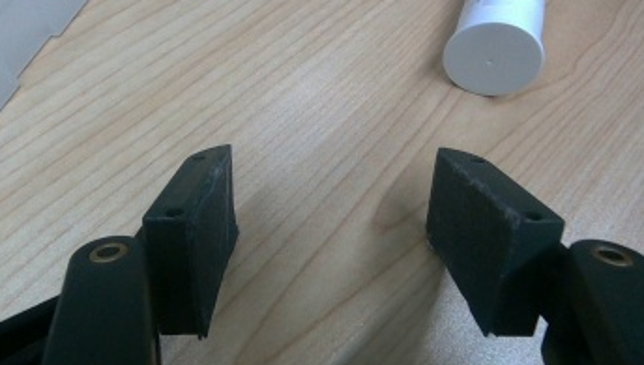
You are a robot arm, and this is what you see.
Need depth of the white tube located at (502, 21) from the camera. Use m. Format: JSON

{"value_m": 0.110}

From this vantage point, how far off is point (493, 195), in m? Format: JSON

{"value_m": 0.073}

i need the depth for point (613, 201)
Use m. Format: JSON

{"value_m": 0.118}

